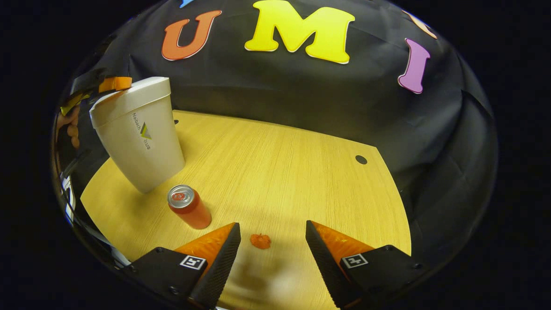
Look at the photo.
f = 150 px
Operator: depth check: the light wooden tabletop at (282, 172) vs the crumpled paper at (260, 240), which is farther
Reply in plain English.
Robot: The farther one is the light wooden tabletop.
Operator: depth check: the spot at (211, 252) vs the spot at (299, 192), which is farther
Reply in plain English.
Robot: The farther one is the spot at (299, 192).
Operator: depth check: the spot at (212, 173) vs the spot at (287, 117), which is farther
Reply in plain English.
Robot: The farther one is the spot at (287, 117).
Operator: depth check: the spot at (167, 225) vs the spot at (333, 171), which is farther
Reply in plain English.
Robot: The farther one is the spot at (333, 171).
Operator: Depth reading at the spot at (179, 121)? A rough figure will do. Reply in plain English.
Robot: Maybe 23 in.
